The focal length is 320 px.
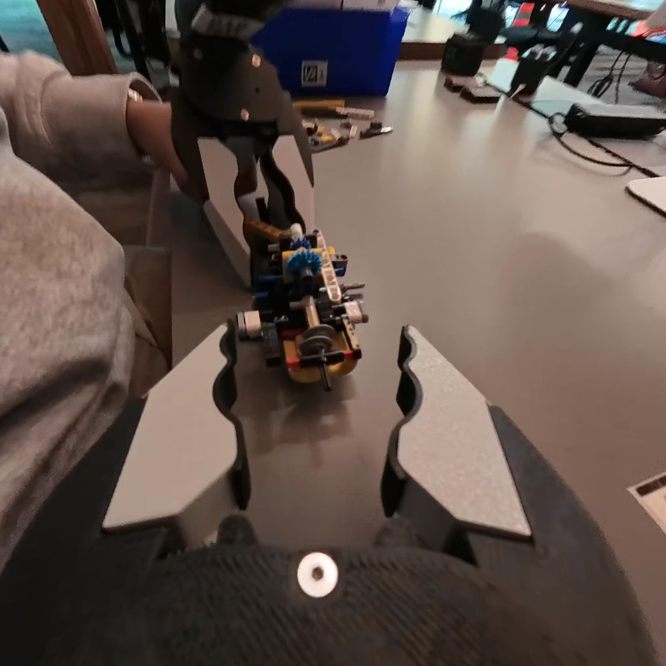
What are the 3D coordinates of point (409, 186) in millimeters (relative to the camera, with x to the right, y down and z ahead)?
(84, -163, 380)

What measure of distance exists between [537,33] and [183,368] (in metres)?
3.381

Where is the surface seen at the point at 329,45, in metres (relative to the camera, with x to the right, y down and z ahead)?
(-0.009, -0.427, 0.512)

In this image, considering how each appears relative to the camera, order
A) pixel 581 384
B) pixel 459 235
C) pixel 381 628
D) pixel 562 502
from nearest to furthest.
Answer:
pixel 381 628 < pixel 562 502 < pixel 581 384 < pixel 459 235

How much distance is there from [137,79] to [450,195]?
0.321 meters

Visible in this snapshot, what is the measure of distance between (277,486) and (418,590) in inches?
5.04

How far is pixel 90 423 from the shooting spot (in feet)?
0.539

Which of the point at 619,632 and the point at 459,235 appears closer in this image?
the point at 619,632

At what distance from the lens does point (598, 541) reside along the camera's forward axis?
58mm

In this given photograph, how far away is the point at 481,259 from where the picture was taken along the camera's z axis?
0.303 meters

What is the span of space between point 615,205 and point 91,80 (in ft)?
1.750

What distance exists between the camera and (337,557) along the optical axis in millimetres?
50

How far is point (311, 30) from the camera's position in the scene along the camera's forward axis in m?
0.493

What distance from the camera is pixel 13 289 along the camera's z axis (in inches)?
5.53

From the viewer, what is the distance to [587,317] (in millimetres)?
263

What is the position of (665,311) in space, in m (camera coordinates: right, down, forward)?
(0.268, -0.016, 0.276)

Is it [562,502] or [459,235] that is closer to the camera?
[562,502]

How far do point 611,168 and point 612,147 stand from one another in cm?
8.2

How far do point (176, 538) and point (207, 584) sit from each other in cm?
1.7

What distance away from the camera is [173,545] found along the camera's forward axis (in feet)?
0.187

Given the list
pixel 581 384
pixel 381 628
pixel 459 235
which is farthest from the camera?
pixel 459 235

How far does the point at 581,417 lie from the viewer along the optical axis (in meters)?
0.204

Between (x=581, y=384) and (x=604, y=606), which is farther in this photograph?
(x=581, y=384)
